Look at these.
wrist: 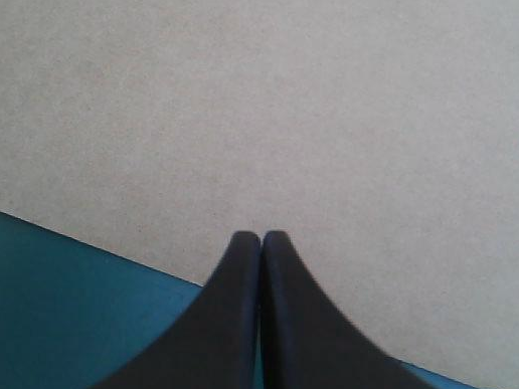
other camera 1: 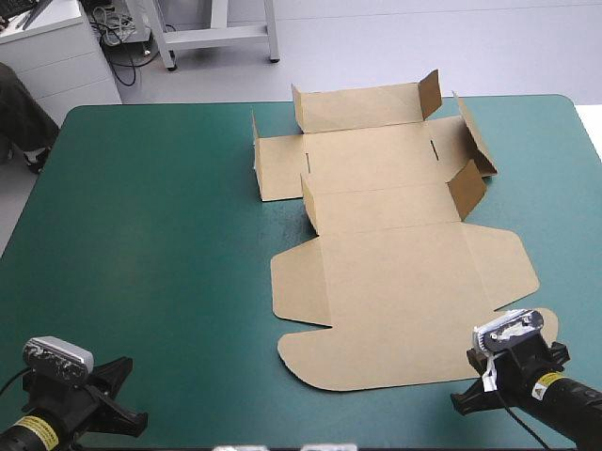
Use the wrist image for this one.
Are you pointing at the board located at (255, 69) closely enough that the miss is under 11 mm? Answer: No
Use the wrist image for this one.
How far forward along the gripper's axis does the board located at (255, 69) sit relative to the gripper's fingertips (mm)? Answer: 120
